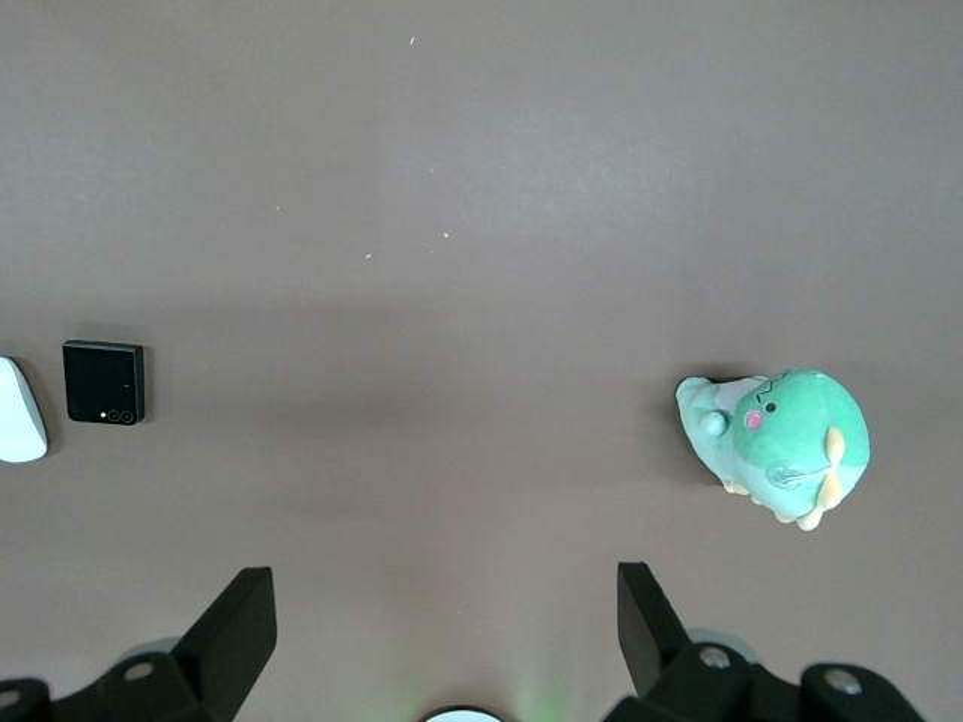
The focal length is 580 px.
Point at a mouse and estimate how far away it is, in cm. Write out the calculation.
Location: (17, 409)
Edge pixels: (24, 376), (24, 462)
Apparent size = 462 - 376 = 86 px
Real size ≈ 9.2 cm
Depth = focal length * real size / apparent size = 580 * 9.2 / 86 = 62.0 cm
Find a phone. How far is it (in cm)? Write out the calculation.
Location: (104, 381)
Edge pixels: (103, 342), (103, 423)
Apparent size = 423 - 342 = 81 px
Real size ≈ 8.6 cm
Depth = focal length * real size / apparent size = 580 * 8.6 / 81 = 61.6 cm
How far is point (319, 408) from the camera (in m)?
0.616
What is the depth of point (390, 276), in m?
0.587
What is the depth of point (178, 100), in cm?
54.4
